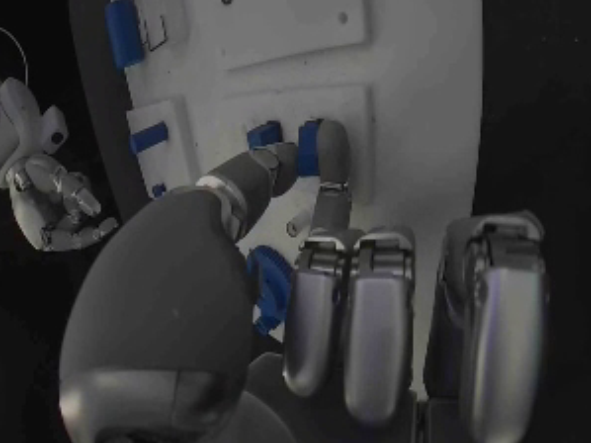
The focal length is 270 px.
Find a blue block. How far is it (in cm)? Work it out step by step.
Location: (121, 14)
Endpoints: (118, 1), (129, 63)
Apparent span = sqrt((129 - 118)**2 + (63 - 1)**2) = 63 px
Physical span ~ 5.4 cm
Distance from the camera = focal length * physical span / apparent span = 270 * 5.4 / 63 = 23.1 cm
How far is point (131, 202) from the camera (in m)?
0.502
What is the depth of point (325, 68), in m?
0.129
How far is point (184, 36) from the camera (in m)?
0.192
